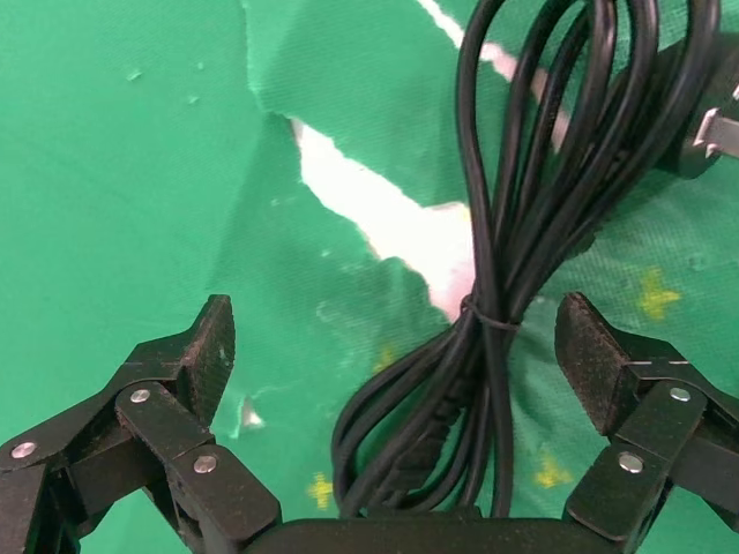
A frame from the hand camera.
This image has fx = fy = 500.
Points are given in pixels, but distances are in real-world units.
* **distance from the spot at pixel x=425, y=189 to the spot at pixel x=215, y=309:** 88 millimetres
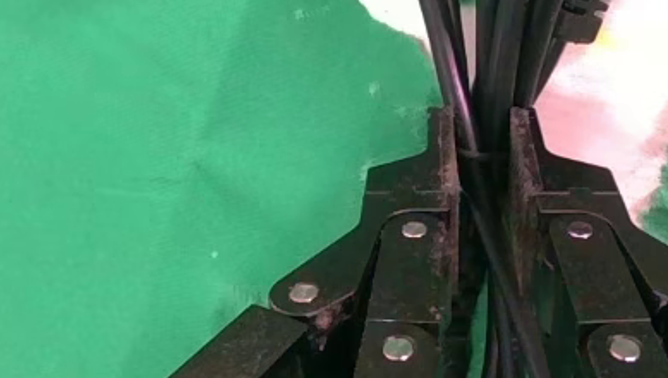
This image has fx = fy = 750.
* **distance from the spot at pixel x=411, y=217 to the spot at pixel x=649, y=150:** 79 millimetres
